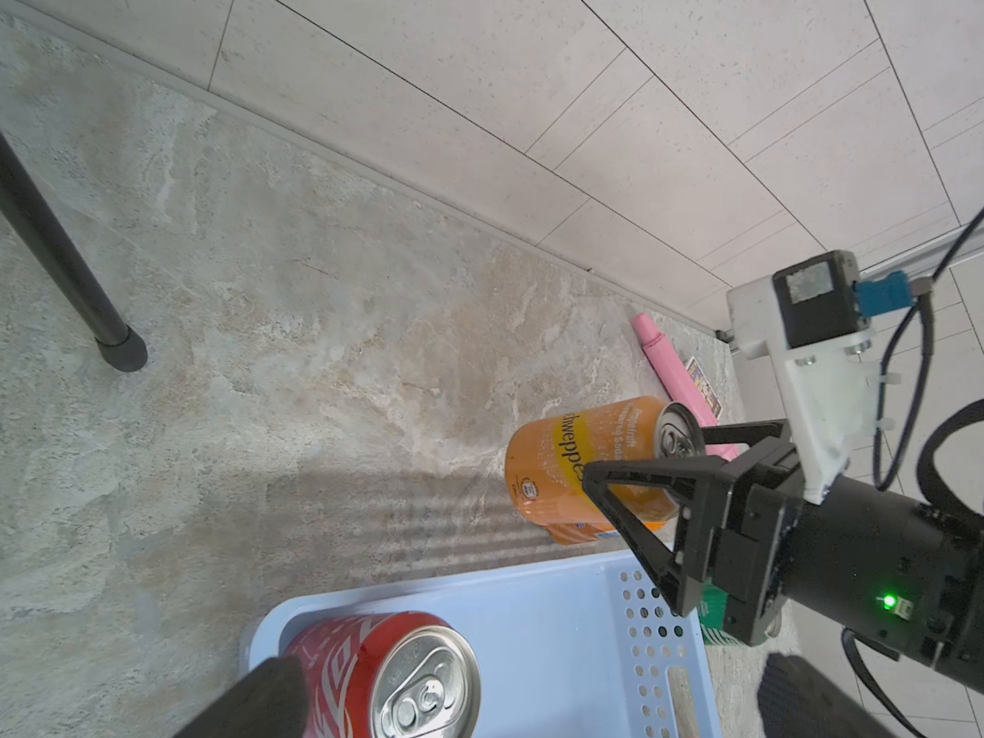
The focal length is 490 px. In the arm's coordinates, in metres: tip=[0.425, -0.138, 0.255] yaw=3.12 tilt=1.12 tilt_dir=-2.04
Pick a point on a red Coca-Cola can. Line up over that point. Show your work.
Red Coca-Cola can: at (392, 669)
Going straight down, the gripper lands at: (220, 668)
Offset right in the picture ~ 0.037 m
Offset up in the picture ~ 0.000 m
Picture right, in the arm's axes = (cos(yaw), sin(yaw)) = (cos(3.12), sin(3.12)) = (-1.000, 0.022)
Picture up, in the arm's axes = (-sin(yaw), cos(yaw)) = (-0.022, -1.000)
Move = offset right * picture right + offset up * picture up = 0.037 * (-1.000, 0.022) + 0.000 * (-0.022, -1.000) = (-0.037, 0.001) m
New position = tip + move = (0.425, -0.138) + (-0.037, 0.001) = (0.388, -0.137) m
Distance to move = sqrt((-0.037)**2 + 0.001**2) = 0.037 m
Lined up before the move (within 0.02 m)? 0.037 >= 0.02, so no
